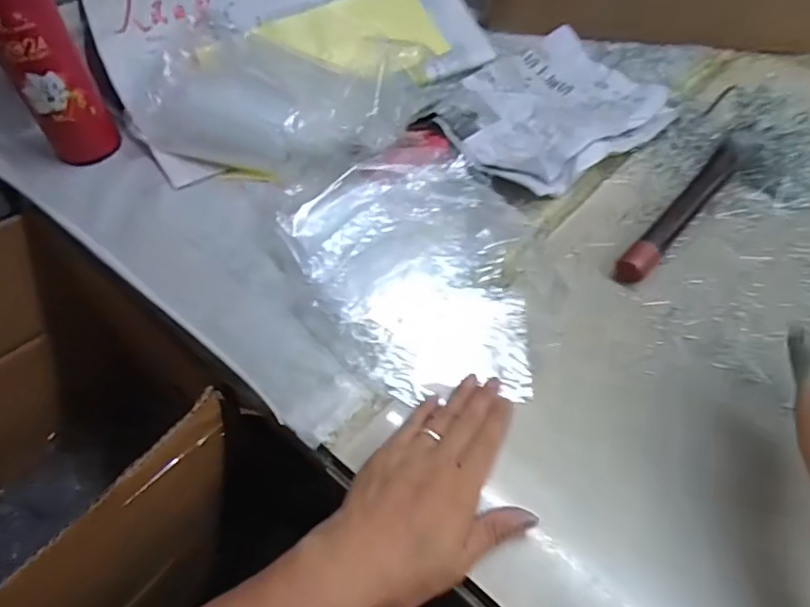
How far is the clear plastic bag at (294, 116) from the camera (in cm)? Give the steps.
Edges: (136, 103), (406, 125)
Real size: about 28.7 cm
Size in pixels = sqrt((406 - 136)^2 + (125 - 103)^2) = 271 px
Focal length: about 530 px
Depth = focal length * real size / size in pixels = 530 * 28.7 / 271 = 56.1 cm
